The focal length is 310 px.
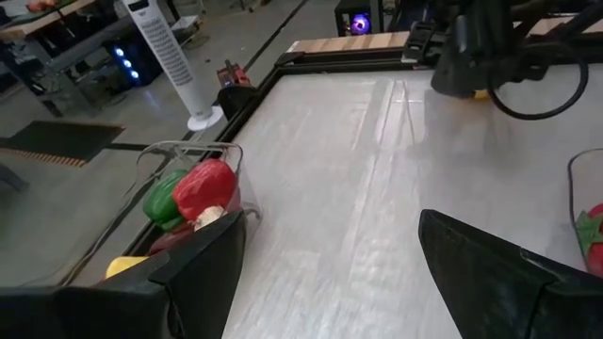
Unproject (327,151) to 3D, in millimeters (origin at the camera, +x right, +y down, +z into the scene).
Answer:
(37, -34, 498)

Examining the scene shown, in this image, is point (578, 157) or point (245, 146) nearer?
point (578, 157)

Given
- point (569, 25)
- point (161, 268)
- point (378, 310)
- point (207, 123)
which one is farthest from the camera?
point (207, 123)

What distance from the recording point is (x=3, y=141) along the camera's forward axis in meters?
3.262

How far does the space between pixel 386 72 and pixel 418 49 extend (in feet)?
0.631

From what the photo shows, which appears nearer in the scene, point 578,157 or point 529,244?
point 529,244

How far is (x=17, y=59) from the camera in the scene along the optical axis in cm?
308.0

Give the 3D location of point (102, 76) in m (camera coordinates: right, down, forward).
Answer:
(-2.189, -1.033, 3.269)

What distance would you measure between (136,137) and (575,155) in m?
2.887

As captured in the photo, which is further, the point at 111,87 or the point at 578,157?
the point at 111,87

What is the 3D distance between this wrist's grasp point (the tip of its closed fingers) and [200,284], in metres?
0.052

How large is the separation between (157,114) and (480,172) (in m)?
2.953

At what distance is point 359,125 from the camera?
52.4cm

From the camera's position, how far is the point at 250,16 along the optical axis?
4348 millimetres

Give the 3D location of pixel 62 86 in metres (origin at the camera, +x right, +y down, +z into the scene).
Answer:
(-2.362, -0.841, 2.947)

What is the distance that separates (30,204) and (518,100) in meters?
3.033

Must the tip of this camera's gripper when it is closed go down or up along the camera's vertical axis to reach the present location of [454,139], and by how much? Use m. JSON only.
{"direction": "up", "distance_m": 0.067}

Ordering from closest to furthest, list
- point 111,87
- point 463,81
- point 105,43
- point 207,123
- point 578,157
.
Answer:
1. point 463,81
2. point 578,157
3. point 207,123
4. point 105,43
5. point 111,87

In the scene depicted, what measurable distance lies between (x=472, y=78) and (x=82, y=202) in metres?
2.546

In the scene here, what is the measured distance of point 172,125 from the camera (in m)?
2.591

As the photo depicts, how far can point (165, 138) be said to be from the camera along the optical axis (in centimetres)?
247.0

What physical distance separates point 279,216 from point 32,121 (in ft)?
14.441

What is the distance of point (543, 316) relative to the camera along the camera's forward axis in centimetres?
5.7

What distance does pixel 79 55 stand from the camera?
9.628 feet

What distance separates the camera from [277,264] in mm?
370

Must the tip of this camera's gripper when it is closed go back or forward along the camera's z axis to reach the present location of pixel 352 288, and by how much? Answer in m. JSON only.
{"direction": "forward", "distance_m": 0.218}

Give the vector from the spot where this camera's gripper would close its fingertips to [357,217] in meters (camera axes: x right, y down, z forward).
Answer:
(0.058, 0.039, 0.283)
